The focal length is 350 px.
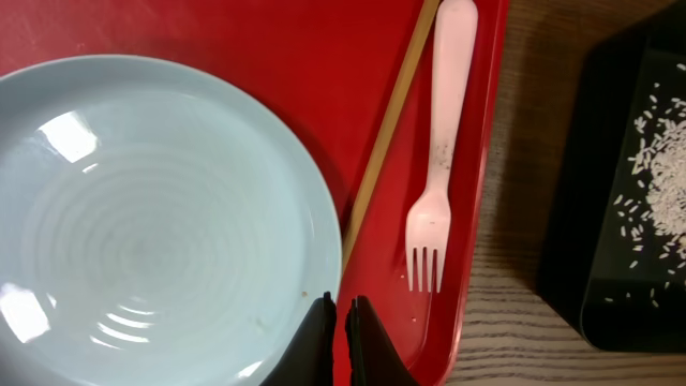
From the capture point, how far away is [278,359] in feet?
0.625

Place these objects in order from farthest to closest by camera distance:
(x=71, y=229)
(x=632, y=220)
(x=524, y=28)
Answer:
(x=632, y=220) > (x=524, y=28) > (x=71, y=229)

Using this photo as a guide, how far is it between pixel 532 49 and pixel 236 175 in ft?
0.592

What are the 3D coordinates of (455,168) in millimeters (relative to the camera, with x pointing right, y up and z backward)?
(62, 14, -195)

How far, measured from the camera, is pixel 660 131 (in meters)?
0.219

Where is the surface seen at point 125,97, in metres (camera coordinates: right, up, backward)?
(-0.099, 0.044, -0.157)

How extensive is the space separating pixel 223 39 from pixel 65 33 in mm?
69

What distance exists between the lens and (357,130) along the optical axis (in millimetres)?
187

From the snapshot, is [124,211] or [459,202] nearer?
[124,211]

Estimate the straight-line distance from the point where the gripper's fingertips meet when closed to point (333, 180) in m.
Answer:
0.102

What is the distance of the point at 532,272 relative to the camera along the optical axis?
8.80 inches

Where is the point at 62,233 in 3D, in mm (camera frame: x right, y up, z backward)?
(-135, -19, -166)

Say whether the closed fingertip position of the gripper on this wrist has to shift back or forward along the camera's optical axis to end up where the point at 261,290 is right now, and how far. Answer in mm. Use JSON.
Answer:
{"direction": "forward", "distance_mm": 91}

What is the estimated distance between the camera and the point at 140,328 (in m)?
0.180

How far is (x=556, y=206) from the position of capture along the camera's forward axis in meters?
0.215

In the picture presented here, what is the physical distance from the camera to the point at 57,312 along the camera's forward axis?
0.171 meters

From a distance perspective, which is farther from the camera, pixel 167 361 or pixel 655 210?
pixel 655 210

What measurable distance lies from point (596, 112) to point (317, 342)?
20.4 centimetres

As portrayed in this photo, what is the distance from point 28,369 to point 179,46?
0.580ft

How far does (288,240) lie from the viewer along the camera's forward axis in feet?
0.600

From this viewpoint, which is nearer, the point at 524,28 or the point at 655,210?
the point at 524,28

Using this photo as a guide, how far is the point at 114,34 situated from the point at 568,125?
0.252m

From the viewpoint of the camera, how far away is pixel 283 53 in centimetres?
17.4

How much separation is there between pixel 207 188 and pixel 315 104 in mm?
69

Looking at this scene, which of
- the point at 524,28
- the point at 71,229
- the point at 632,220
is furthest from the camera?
the point at 632,220

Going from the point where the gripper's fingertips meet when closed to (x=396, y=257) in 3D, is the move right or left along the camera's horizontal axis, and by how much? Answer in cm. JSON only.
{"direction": "right", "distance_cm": 3.1}

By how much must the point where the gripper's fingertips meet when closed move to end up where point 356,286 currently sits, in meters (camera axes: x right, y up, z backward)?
(0.008, -0.020, -0.105)
